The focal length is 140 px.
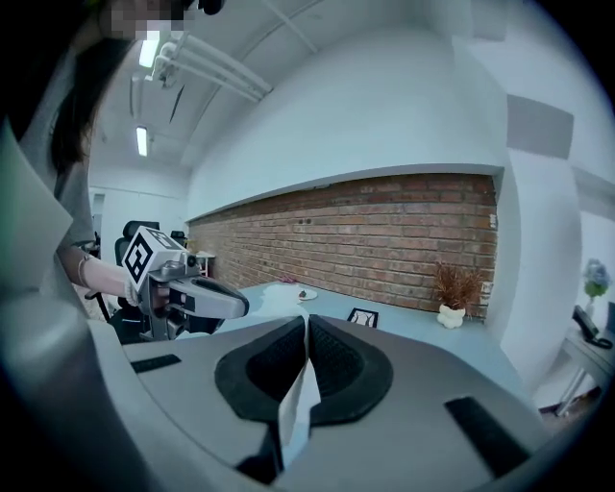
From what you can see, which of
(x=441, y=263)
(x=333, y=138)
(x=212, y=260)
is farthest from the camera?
(x=212, y=260)

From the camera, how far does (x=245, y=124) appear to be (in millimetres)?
1435

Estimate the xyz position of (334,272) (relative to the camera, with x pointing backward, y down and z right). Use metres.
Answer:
(-0.869, 0.166, 0.152)

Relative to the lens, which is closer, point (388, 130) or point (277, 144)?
point (388, 130)

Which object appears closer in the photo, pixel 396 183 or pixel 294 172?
pixel 396 183

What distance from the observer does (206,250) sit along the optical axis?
93.83 inches

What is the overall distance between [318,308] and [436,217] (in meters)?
0.707

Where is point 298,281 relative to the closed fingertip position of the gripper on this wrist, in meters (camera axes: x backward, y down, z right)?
(-0.931, 0.208, -0.077)

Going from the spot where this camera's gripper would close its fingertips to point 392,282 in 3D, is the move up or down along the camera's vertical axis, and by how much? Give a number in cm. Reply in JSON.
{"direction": "down", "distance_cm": 13.5}

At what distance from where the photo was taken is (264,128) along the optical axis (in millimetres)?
1166

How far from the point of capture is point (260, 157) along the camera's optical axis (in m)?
1.162

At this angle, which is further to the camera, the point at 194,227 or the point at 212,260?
the point at 194,227

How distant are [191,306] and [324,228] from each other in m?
0.837

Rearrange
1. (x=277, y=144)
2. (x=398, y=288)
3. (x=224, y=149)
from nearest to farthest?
1. (x=398, y=288)
2. (x=277, y=144)
3. (x=224, y=149)

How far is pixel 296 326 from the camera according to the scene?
0.308ft

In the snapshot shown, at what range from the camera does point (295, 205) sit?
1.069 m

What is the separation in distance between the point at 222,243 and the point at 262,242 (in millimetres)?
1000

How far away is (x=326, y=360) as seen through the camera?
0.076 metres

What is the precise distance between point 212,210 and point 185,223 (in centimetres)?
266.1

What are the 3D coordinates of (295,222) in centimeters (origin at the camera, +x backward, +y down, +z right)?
(-106.7, -17.0, -10.7)

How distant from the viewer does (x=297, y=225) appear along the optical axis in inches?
41.57

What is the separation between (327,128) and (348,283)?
969 mm

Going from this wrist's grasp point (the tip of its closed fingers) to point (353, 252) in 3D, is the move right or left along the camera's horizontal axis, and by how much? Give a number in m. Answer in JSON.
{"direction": "right", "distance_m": 0.253}

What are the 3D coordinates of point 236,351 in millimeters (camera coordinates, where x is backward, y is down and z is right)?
(-51, 46, -32)

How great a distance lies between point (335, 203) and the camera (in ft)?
2.869

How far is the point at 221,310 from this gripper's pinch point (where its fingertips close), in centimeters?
11.3

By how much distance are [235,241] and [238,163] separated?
904mm
